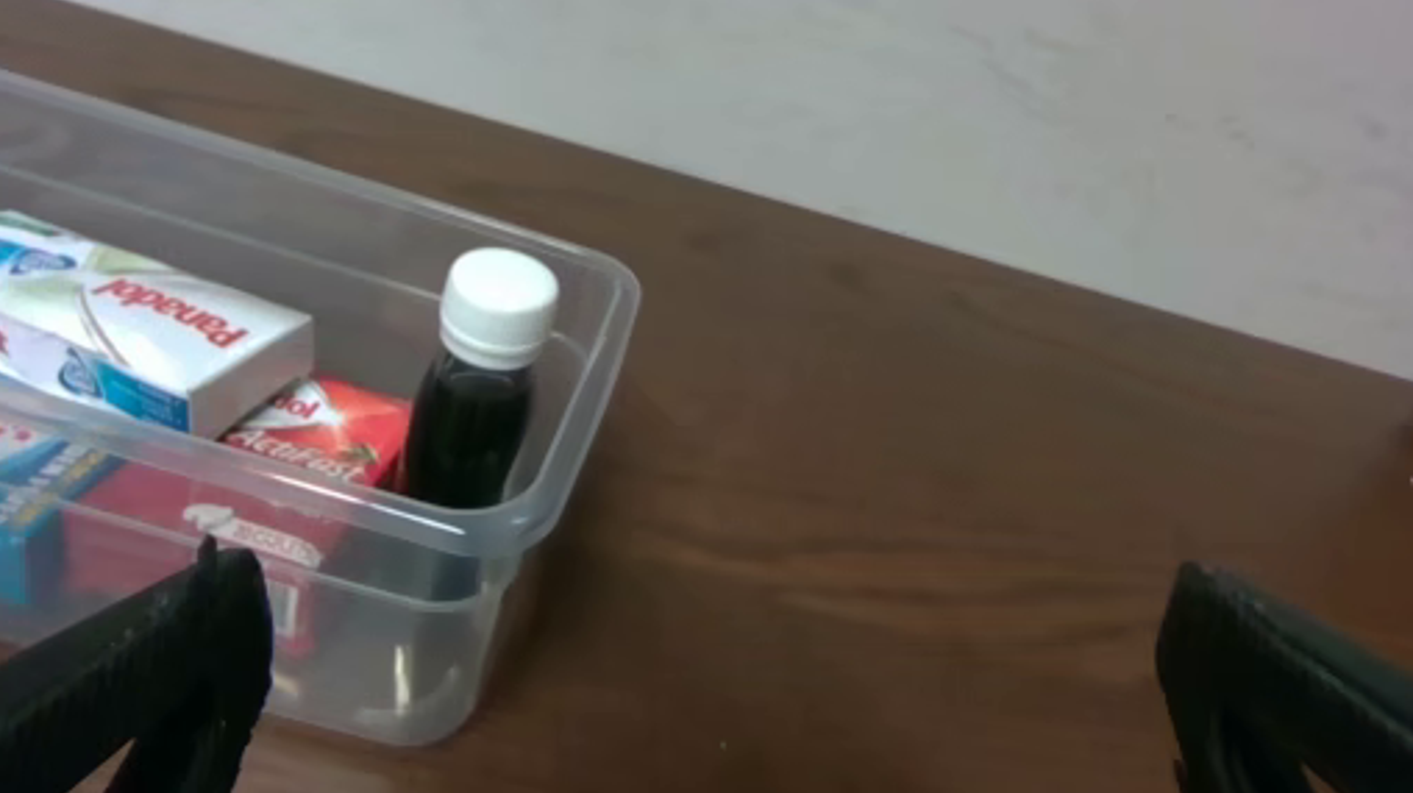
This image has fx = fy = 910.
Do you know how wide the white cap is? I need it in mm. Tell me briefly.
Width-wise, the white cap comes in at 28 mm.
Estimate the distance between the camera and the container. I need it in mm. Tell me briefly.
The camera is separated from the container by 298 mm.
